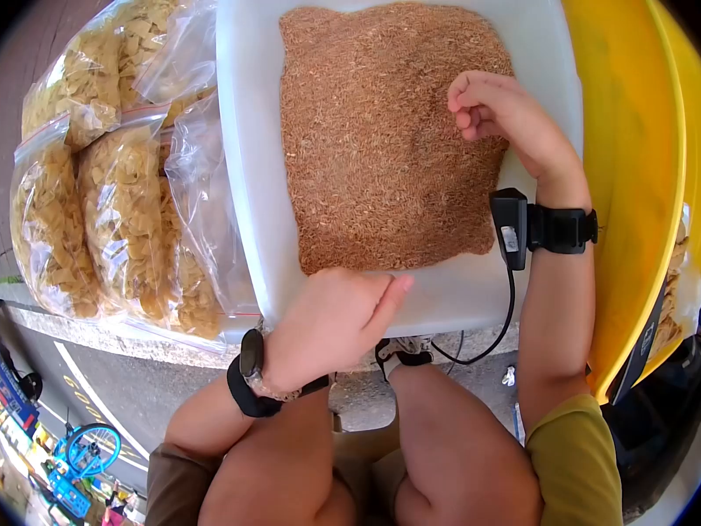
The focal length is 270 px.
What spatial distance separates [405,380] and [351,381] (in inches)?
18.95

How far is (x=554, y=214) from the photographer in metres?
0.165

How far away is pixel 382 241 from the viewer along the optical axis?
295mm

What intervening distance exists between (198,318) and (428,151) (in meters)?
0.295

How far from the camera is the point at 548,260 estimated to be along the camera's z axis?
0.605ft

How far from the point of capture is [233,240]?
0.199 metres

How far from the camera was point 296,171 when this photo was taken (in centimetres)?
26.5

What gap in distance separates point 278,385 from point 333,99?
11.03 inches

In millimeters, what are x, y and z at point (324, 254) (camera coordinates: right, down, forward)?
(-29, -9, 305)

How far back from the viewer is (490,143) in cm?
25.0

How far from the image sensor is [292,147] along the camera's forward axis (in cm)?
25.6

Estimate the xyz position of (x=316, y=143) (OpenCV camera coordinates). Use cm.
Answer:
(-3.5, -12.6, 26.0)

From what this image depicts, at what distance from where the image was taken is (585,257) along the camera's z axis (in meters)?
0.165

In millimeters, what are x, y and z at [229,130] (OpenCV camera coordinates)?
(-92, -101, 171)

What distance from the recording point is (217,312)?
0.238 metres
